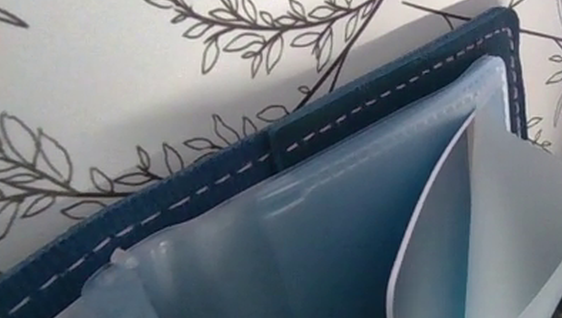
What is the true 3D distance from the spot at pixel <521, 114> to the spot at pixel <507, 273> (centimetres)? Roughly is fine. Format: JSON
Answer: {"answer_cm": 3}
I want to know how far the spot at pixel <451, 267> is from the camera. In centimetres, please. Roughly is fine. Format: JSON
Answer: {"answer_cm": 11}
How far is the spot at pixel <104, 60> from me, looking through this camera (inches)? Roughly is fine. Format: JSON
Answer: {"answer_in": 3}
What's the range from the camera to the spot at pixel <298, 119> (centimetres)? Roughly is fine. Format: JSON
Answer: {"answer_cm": 8}
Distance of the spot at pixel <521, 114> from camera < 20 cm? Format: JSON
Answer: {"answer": true}
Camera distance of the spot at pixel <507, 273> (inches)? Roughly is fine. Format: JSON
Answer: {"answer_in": 4}
